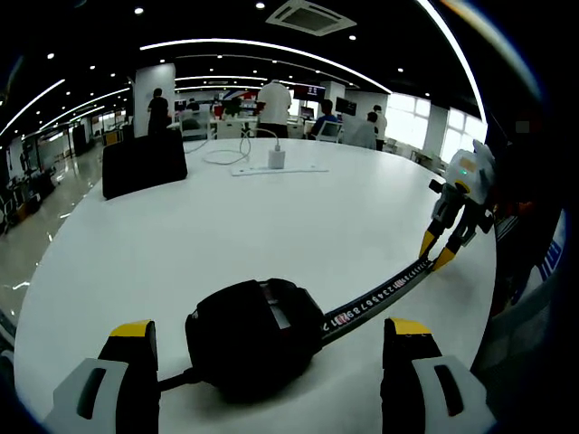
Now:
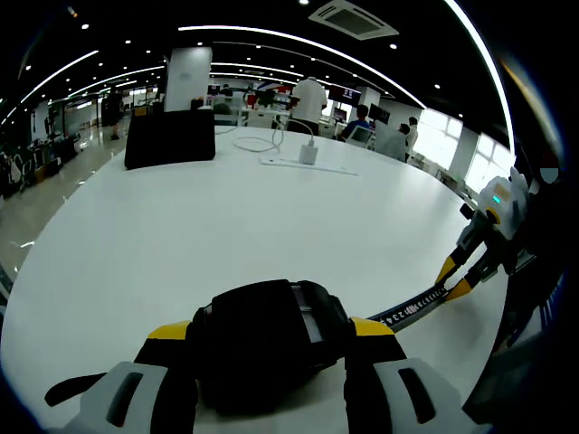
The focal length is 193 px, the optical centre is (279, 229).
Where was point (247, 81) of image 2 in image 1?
[212, 92]
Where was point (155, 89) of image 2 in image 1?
[123, 112]
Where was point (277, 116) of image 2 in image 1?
[245, 123]
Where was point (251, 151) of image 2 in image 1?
[222, 164]
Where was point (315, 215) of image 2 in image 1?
[288, 217]
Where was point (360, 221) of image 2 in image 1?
[333, 216]
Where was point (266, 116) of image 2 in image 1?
[234, 125]
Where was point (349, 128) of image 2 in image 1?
[318, 125]
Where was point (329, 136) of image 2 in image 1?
[299, 135]
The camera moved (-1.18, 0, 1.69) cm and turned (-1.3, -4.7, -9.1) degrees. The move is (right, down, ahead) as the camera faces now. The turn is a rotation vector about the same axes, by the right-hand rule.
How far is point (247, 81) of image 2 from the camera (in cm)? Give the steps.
Same point in image 1: (212, 92)
Lens distortion: too large to triangulate
Depth by eye ≈ 494.2 cm
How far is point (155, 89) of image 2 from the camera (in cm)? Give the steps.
Same point in image 1: (123, 112)
Lens distortion: too large to triangulate
Depth by eye ≈ 365.6 cm
